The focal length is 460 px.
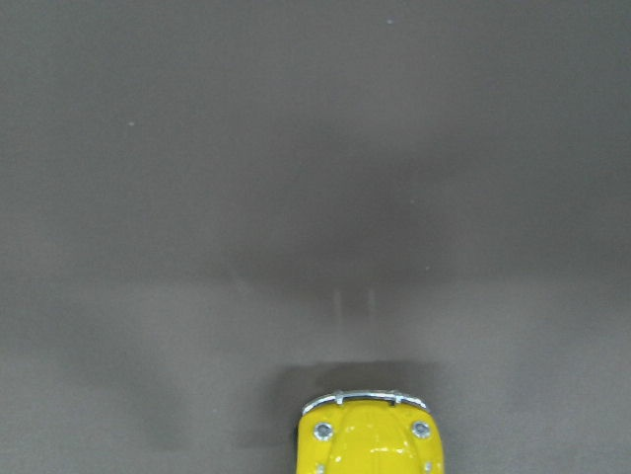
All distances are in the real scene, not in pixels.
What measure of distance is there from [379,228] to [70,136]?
108mm

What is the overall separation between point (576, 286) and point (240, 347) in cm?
12.7

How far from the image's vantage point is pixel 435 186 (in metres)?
0.16

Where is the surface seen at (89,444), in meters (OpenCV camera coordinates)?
(-0.079, 0.072, 0.159)

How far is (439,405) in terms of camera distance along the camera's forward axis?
0.17 m

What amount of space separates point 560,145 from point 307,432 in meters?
0.13

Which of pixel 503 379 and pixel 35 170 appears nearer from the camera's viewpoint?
pixel 35 170

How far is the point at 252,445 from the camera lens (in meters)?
0.17

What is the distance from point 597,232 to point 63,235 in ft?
0.62

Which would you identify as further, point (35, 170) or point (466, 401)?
point (466, 401)

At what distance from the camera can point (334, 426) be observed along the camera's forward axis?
0.15 meters

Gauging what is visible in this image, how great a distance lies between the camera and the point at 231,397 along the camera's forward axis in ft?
0.53

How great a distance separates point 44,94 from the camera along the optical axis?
0.15 m

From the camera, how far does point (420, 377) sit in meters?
0.17

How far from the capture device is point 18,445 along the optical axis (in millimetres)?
157

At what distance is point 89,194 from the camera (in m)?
0.15

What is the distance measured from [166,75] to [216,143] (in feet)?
0.09

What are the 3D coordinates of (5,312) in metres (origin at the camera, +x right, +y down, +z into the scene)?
(-0.104, 0.025, 0.153)

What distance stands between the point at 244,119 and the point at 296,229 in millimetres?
41

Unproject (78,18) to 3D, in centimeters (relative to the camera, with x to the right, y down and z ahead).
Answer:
(-7.6, -7.1, 14.7)
